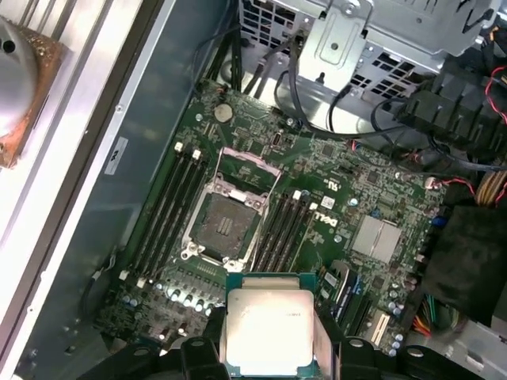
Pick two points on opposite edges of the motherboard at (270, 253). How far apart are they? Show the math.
Real span ≈ 30.7 cm
Opposite edges: (146, 202), (403, 308)
Span in the image = √((403 − 146)² + (308 − 202)²) = 278 px
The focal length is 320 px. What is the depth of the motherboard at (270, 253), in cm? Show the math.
Depth = focal length × real span / span in the image = 320 × 30.7 / 278 = 35.3 cm
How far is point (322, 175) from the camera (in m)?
0.35
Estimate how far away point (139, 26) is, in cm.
19.7
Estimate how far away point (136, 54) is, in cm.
19.7
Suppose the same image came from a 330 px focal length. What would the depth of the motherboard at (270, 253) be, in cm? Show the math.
Depth = focal length × real span / span in the image = 330 × 30.7 / 278 = 36.4 cm
